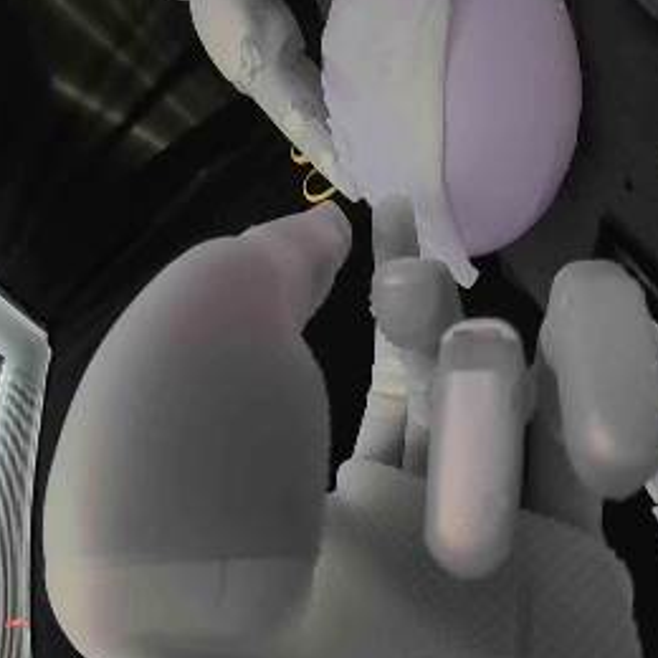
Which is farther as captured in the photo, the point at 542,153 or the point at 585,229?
the point at 585,229

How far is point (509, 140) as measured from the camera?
13.2cm

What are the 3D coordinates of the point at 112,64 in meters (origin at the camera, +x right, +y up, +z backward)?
(-0.710, 0.677, -0.853)

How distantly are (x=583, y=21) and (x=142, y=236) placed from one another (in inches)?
55.99

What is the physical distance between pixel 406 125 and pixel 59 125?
1313 millimetres

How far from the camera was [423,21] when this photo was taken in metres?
0.11

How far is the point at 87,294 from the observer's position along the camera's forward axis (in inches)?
50.64

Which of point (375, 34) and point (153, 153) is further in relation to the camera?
point (153, 153)

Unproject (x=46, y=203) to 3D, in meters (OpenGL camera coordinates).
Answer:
(-1.089, 0.370, -1.024)

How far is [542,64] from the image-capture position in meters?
0.12

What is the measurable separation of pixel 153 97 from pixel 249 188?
17.20 inches

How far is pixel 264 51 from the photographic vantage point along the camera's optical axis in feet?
0.64

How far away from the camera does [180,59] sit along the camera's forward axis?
36.47 inches

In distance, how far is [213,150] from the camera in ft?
3.88

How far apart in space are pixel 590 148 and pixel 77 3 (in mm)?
1267

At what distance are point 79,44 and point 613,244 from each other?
4.345 ft

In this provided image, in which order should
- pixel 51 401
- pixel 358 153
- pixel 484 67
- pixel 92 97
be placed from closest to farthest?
pixel 484 67 < pixel 358 153 < pixel 92 97 < pixel 51 401

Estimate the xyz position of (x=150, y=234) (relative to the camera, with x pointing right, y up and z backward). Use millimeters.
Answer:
(-704, 292, -1225)

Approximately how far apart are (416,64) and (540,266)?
0.809 feet

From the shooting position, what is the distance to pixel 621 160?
6.08 inches

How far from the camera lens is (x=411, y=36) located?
0.383 feet

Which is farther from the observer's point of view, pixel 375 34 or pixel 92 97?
pixel 92 97

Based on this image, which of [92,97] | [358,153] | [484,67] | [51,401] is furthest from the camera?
[51,401]
